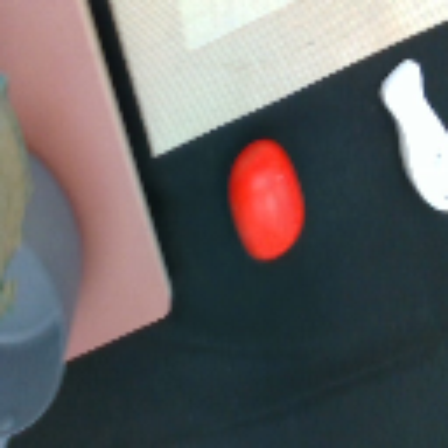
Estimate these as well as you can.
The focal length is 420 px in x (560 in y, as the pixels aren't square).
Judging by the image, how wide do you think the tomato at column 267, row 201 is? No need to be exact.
I'd say 5 centimetres.

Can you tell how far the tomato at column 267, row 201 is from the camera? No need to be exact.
Its depth is about 32 centimetres.

